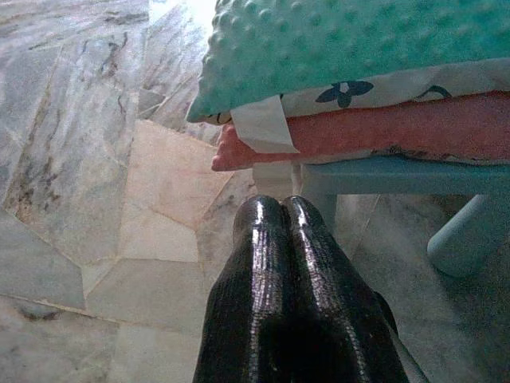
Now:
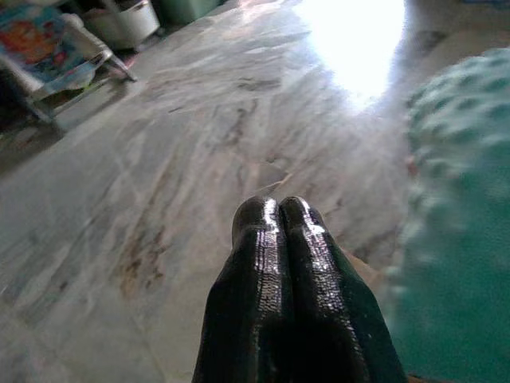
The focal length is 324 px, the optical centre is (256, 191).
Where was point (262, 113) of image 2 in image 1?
[134, 46]
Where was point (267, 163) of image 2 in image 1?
[145, 91]
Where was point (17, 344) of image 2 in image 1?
out of view
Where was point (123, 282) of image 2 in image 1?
[18, 210]
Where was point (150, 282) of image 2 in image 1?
[48, 205]
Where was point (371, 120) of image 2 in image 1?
hidden
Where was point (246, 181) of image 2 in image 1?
[128, 107]
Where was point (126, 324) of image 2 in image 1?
[31, 242]
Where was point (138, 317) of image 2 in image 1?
[42, 234]
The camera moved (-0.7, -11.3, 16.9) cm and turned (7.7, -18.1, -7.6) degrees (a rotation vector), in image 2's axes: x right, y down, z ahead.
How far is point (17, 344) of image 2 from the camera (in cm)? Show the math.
Same point in image 1: out of view, so can't triangulate
Depth ≈ 75.9 cm
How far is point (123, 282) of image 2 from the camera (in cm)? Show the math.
Same point in image 1: (18, 210)
Lens distortion: small
With the camera's turn undone = (18, 210) rotated by (-7.7, 18.1, 7.6) degrees = (145, 227)
Disparity in y = 227 - 282 = -55 px
Pixels from centre = 227 - 191 = 36 px
Depth = (focal length * move down - pixels from centre * move ahead) / disparity = (324 * (-11.3) - 36 * 16.9) / (-55) = (-3661.2 - 608.4) / (-55) = -4269.6 / (-55) = 77.6 cm
